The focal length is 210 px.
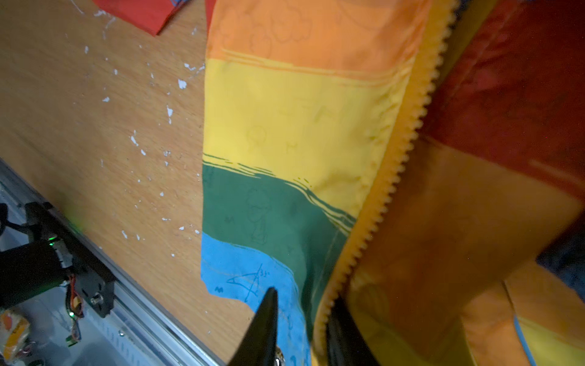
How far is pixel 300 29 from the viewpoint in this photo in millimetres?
91

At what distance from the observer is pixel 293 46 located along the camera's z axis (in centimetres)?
9.4

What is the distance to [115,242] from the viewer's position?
0.816ft

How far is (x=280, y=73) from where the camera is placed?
0.332 feet

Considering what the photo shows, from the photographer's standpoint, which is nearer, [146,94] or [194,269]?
[146,94]

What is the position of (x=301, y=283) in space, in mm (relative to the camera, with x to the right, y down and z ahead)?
(2, 55, 117)

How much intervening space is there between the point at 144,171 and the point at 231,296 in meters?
0.140

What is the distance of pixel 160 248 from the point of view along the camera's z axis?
0.698 ft

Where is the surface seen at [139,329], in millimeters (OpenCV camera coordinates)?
(-200, 175, 256)

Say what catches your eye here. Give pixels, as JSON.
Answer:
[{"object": "yellow zipper", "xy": [397, 168]}]

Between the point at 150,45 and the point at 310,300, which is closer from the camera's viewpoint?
the point at 310,300

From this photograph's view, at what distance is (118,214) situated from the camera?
0.233 meters

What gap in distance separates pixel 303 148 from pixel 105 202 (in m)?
0.268

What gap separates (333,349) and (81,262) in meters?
0.361

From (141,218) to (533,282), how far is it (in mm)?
300

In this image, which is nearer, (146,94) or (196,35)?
(196,35)

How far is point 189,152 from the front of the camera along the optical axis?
0.555 ft

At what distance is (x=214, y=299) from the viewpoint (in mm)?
194
